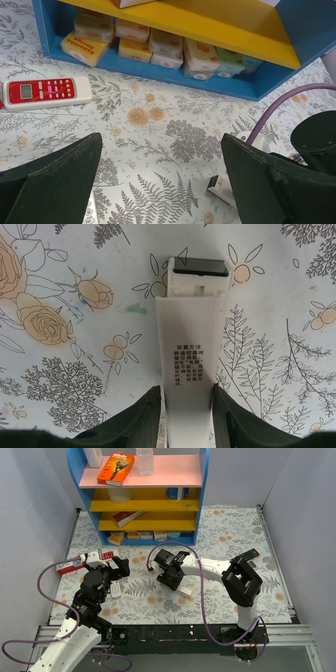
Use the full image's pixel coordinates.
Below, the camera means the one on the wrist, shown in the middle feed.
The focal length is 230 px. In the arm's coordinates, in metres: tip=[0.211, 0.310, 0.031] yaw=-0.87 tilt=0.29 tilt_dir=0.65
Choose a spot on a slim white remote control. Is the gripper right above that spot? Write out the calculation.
Slim white remote control: pixel (189, 370)
Where the gripper would land: (186, 390)
Error right in the picture ≈ 0.002 m
Error up in the picture ≈ 0.024 m
Picture right, in the arm's axes = (cos(yaw), sin(yaw)) = (cos(-0.87), sin(-0.87)) = (0.645, -0.764)
Picture up, in the arm's axes = (-sin(yaw), cos(yaw)) = (0.764, 0.645)
Move = error right × picture right + error up × picture up = 0.002 × (0.645, -0.764) + 0.024 × (0.764, 0.645) = (0.020, 0.014) m
New position = tip + move = (0.211, 0.310) + (0.020, 0.014) = (0.231, 0.324) m
Length of the move = √(0.020² + 0.014²) = 0.024 m
Lined up (within 0.02 m)? 0.024 ≥ 0.02, so no
